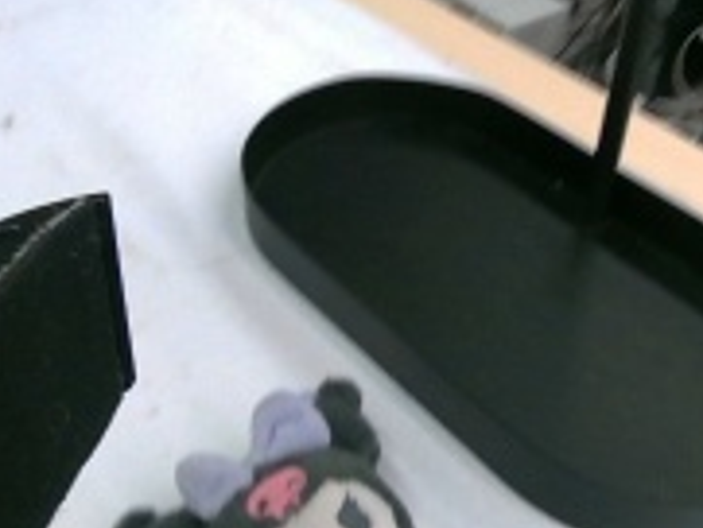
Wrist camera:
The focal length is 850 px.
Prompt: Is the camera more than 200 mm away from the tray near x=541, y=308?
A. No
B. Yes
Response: B

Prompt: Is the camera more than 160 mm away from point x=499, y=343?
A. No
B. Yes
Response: B

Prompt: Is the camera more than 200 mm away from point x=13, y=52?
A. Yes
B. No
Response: A

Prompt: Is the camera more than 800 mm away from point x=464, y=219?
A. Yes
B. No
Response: B

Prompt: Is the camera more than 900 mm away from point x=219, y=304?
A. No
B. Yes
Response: A

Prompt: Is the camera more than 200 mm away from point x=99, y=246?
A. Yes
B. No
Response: B

